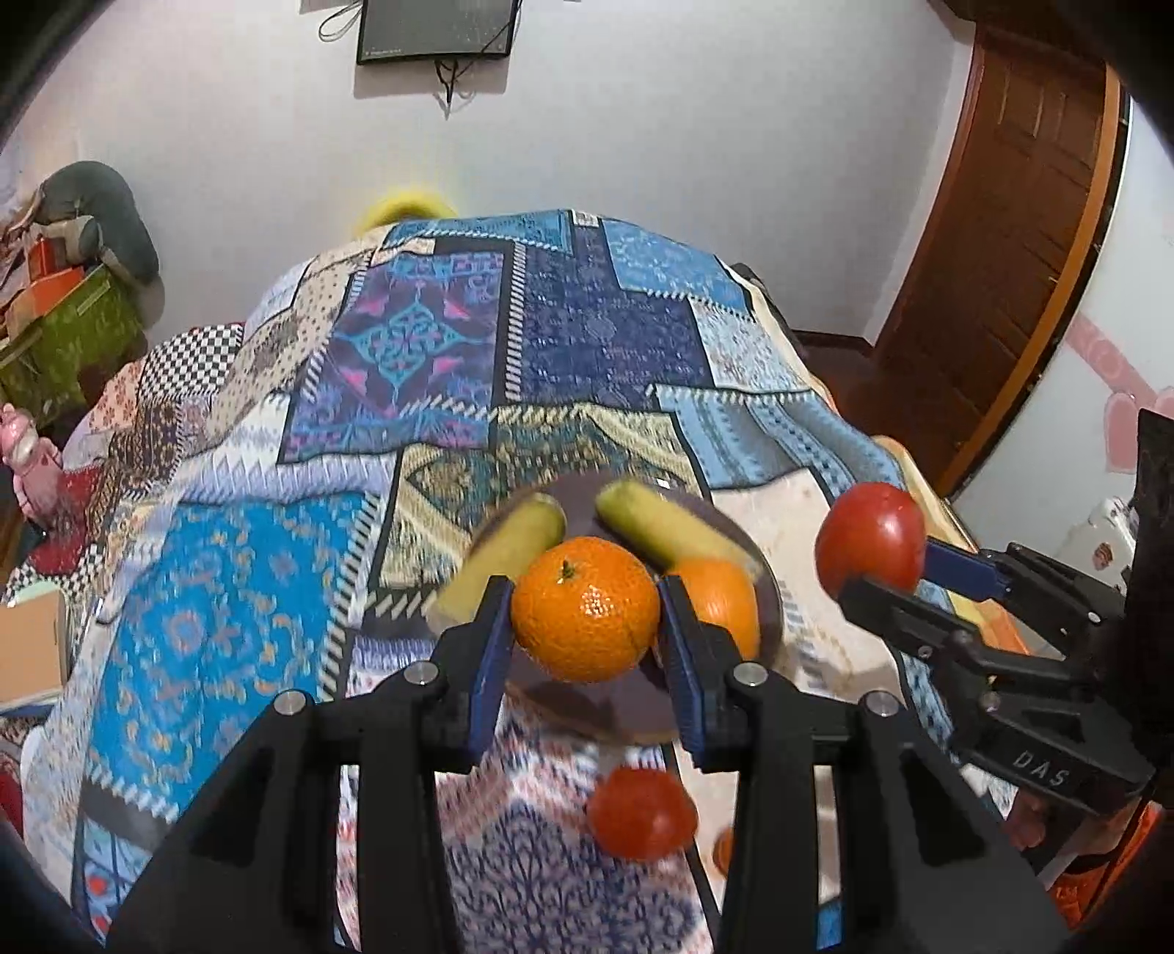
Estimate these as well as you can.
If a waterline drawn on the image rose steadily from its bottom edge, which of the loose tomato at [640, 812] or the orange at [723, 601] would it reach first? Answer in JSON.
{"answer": "the loose tomato"}
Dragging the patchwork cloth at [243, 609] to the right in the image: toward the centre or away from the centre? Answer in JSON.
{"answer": "toward the centre"}
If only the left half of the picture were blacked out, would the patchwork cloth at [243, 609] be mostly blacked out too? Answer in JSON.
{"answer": "yes"}
